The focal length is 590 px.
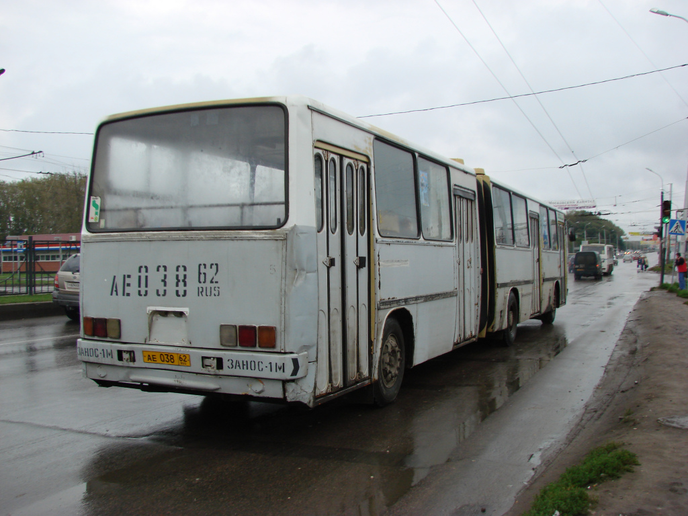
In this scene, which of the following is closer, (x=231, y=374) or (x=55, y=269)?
(x=231, y=374)

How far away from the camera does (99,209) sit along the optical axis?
5.62 m

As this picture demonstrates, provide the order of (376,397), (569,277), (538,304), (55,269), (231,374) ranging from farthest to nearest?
(569,277) > (55,269) > (538,304) > (376,397) > (231,374)

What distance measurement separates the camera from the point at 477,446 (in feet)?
17.2

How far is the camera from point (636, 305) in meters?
19.6

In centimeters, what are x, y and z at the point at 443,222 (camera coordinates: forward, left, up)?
(821, -139, 49)

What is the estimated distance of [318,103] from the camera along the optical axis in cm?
524

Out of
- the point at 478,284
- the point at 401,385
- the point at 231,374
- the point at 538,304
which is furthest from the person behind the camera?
the point at 538,304

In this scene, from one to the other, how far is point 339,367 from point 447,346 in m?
3.20

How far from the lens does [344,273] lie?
17.9ft

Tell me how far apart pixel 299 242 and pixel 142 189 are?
1720 mm

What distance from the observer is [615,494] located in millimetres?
3631

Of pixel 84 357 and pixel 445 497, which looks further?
pixel 84 357

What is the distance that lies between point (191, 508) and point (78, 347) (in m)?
2.40

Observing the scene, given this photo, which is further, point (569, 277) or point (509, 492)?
point (569, 277)

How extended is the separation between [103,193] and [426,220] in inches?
152

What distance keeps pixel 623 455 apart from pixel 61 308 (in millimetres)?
16931

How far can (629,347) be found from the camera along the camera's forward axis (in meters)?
10.9

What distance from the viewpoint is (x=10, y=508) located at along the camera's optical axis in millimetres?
3848

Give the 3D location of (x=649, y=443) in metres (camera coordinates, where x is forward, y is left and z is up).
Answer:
(4.61, -2.38, -1.44)

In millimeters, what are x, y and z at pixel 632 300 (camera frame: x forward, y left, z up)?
(23141, -11297, -1670)

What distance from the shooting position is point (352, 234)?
566 centimetres

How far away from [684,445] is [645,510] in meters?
1.42
